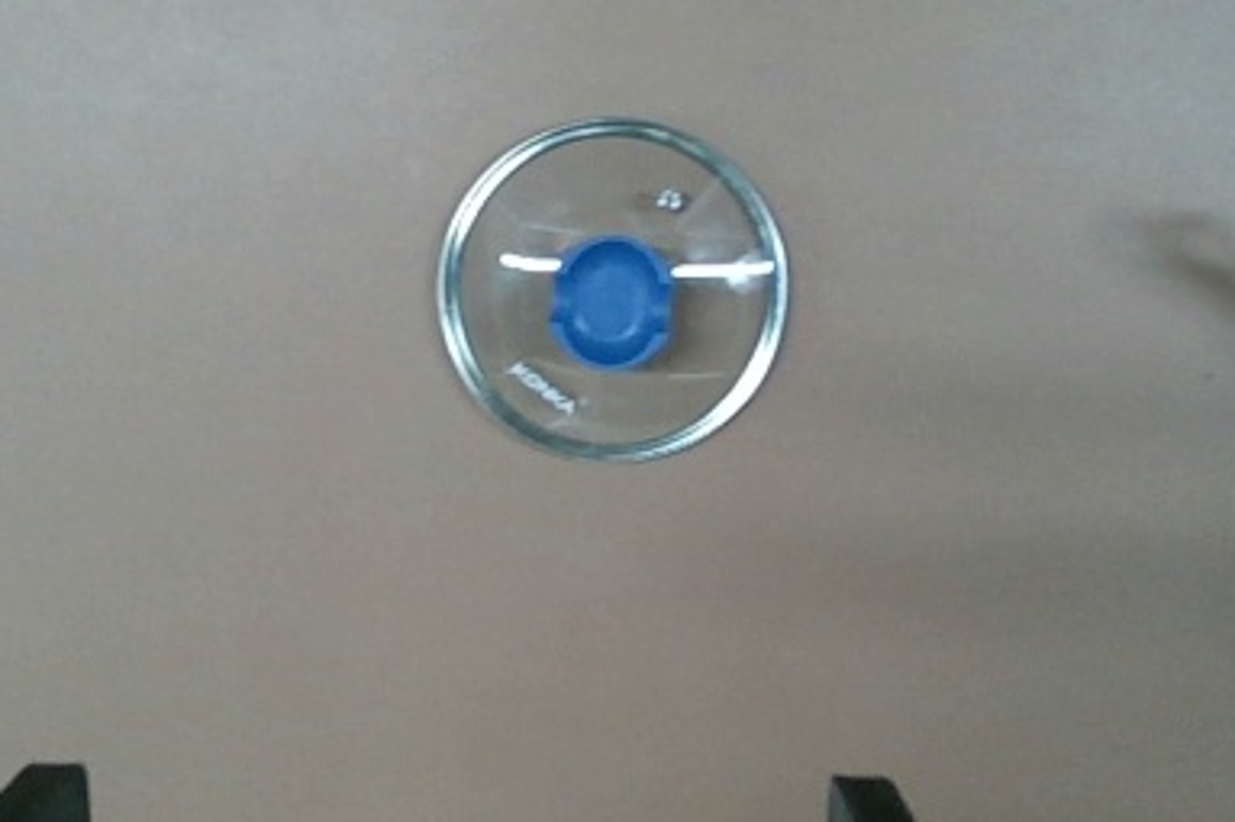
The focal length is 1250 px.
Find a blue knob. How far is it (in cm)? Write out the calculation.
Location: (611, 288)
Edges: (612, 236), (612, 369)
Apparent size = 369 − 236 = 133 px
Actual size ≈ 6.1 cm
Distance = focal length × actual size ÷ apparent size = 1250 × 6.1 ÷ 133 = 57.3 cm
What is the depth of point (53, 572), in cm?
66.9
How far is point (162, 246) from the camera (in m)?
0.64
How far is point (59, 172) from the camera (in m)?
0.64
